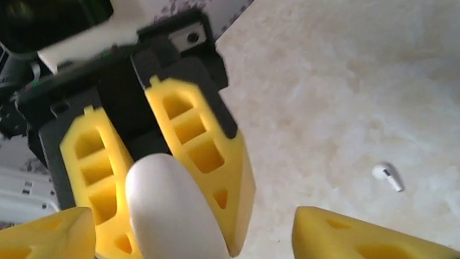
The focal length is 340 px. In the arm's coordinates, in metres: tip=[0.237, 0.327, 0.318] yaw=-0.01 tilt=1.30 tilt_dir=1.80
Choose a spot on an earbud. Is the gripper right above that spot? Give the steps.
Earbud: at (383, 171)
Spot straight below the gripper: (194, 224)
Error right in the picture ≈ 0.015 m
Error up in the picture ≈ 0.142 m
Picture right, in the arm's axes = (cos(yaw), sin(yaw)) = (cos(-0.01), sin(-0.01)) = (1.000, -0.010)
Picture up, in the arm's axes = (-sin(yaw), cos(yaw)) = (0.010, 1.000)
Move = error right × picture right + error up × picture up = 0.015 × (1.000, -0.010) + 0.142 × (0.010, 1.000) = (0.016, 0.142) m
Target = tip + move = (0.237, 0.327) + (0.016, 0.142) = (0.253, 0.469) m
Distance to move = √(0.016² + 0.142²) = 0.143 m
Lined up (within 0.02 m)? 0.143 ≥ 0.02, so no
